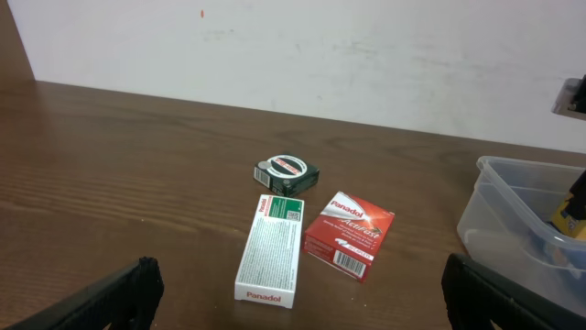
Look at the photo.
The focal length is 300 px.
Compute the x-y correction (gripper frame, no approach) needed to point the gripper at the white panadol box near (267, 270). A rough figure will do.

The sideways and vertical offset from the gripper's axis to the white panadol box near (267, 270) is 0.02 metres left and 0.12 metres down.

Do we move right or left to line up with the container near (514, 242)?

The container near (514, 242) is positioned to the gripper's right.

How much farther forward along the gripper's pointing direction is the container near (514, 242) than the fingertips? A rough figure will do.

Along the gripper's pointing direction, the container near (514, 242) lies ahead of the fingertips by 0.14 metres.

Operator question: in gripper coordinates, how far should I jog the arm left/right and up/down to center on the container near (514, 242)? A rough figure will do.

The in-plane displacement from the gripper axis to the container near (514, 242) amounts to 0.20 metres right and 0.11 metres down.

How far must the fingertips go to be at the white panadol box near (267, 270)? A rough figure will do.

Straight-line range from the fingertips to the white panadol box: 0.17 metres.

